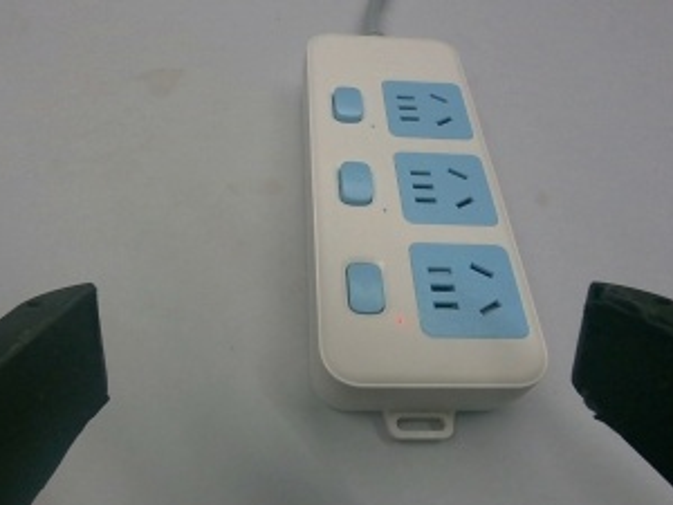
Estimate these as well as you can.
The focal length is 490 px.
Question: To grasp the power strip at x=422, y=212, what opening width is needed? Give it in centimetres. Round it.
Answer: around 7 centimetres

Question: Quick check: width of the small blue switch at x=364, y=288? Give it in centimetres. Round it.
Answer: around 1 centimetre

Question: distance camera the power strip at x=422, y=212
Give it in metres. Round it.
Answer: around 0.17 metres

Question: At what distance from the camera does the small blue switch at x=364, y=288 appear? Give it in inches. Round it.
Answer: around 6 inches

